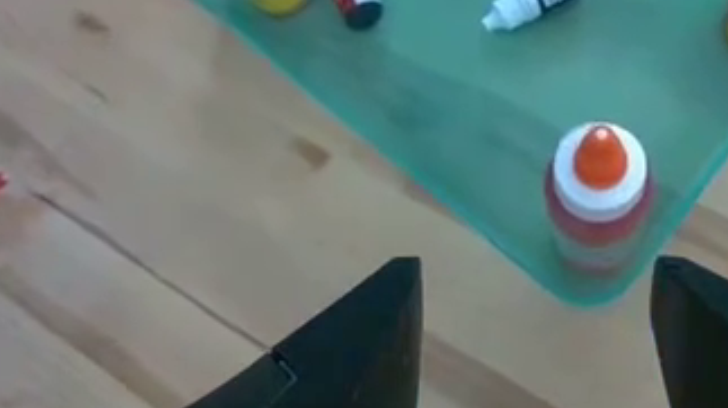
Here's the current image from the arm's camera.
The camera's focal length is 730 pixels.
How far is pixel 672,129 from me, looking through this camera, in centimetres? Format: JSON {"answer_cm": 29.6}
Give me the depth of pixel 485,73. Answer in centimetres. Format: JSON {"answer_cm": 32.7}
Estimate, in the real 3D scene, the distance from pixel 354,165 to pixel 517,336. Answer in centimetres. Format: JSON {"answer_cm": 10.5}
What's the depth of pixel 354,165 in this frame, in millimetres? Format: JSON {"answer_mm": 333}
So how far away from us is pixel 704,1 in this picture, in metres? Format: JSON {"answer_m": 0.307}
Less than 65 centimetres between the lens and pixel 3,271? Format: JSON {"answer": true}
